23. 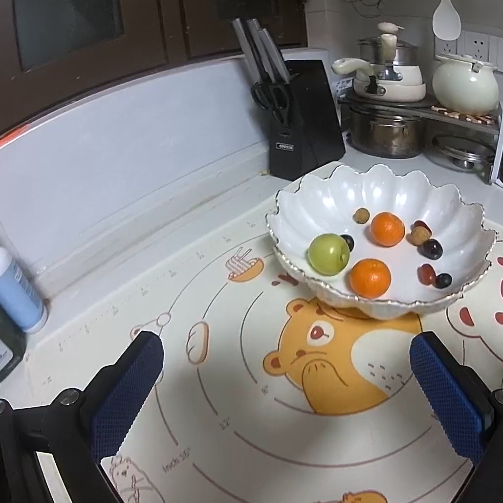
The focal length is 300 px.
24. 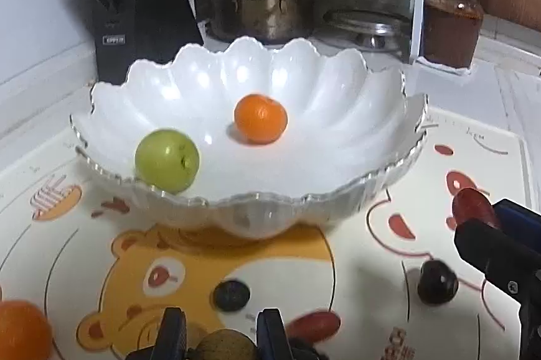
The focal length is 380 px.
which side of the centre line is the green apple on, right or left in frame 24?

left

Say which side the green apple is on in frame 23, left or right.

right

